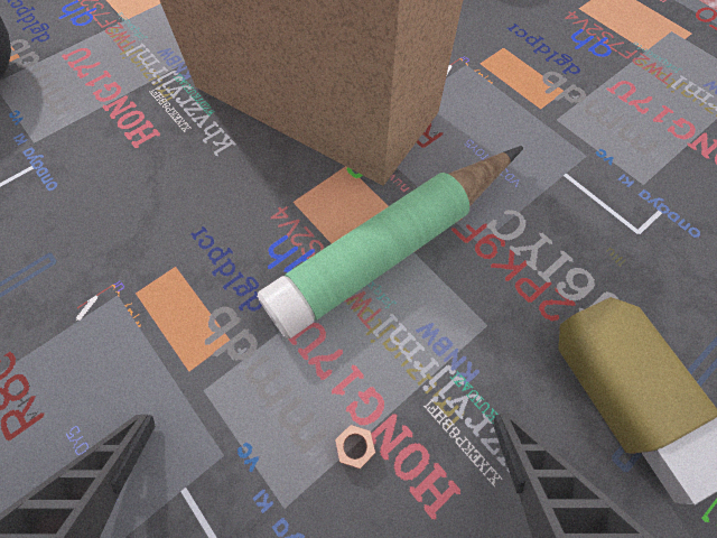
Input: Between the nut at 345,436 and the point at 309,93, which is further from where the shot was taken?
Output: The point at 309,93.
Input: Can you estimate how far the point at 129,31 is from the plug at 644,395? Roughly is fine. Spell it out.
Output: Two hundred thirty-four millimetres.
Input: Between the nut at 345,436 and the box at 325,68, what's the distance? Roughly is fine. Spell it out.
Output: One hundred three millimetres.
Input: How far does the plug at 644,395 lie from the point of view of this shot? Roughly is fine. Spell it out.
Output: One hundred fifteen millimetres.
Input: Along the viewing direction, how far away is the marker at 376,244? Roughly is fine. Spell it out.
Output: One hundred thirty-three millimetres.
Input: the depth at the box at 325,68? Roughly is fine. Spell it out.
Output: One hundred twenty-nine millimetres.
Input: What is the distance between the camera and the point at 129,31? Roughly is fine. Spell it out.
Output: One hundred ninety-six millimetres.
